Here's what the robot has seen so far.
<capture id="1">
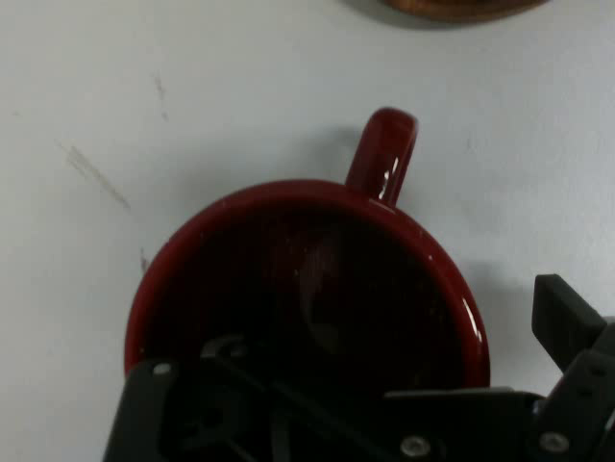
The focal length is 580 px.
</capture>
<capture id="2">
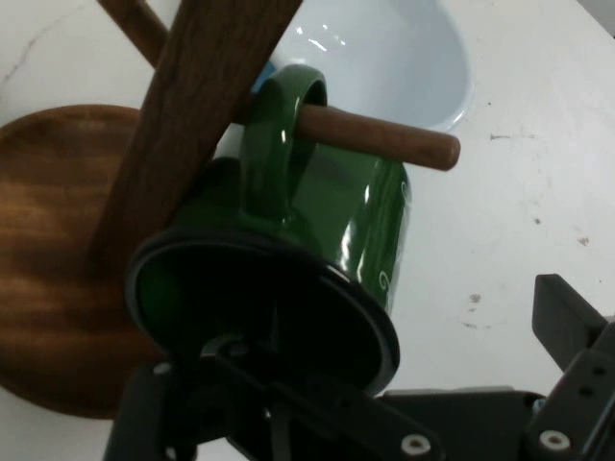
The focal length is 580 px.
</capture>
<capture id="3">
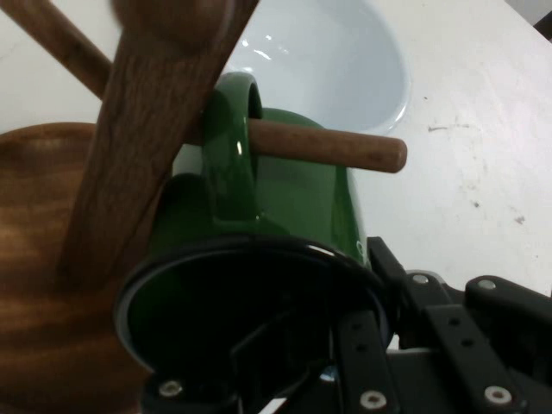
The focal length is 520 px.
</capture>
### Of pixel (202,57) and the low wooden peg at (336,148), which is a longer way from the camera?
The low wooden peg at (336,148).

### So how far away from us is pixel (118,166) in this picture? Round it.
About 7 inches.

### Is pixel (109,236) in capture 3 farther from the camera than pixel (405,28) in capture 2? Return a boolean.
False

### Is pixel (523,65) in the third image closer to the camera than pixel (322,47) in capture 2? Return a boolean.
False

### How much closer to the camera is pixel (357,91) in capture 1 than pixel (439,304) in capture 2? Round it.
5 inches.

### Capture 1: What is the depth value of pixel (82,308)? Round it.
About 10 inches.

